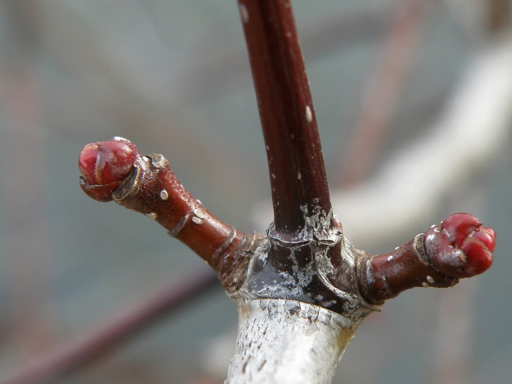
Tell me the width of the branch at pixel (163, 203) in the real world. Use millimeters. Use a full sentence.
The width across the branch at pixel (163, 203) works out to 3mm.

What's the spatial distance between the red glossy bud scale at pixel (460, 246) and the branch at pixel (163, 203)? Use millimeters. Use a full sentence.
Between the red glossy bud scale at pixel (460, 246) and the branch at pixel (163, 203), the distance is 18mm.

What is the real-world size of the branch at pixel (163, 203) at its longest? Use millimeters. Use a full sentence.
At full length, the branch at pixel (163, 203) measures close to 12mm.

